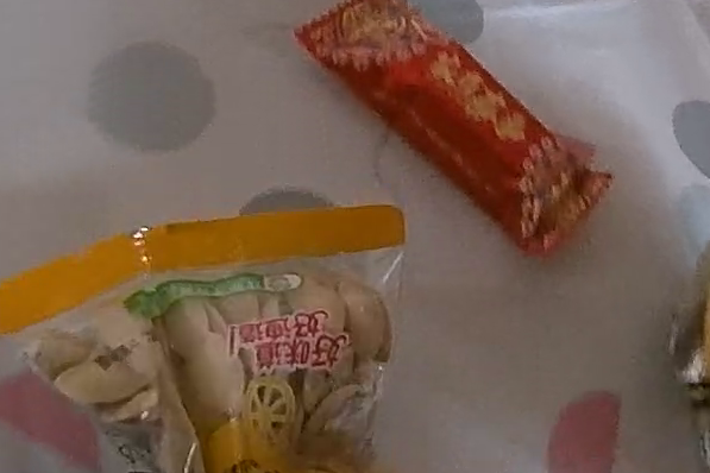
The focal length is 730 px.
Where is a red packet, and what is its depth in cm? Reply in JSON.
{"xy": [397, 62], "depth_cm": 16.5}
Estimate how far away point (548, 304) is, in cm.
17.1
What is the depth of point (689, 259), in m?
0.191
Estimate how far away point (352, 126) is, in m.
0.174
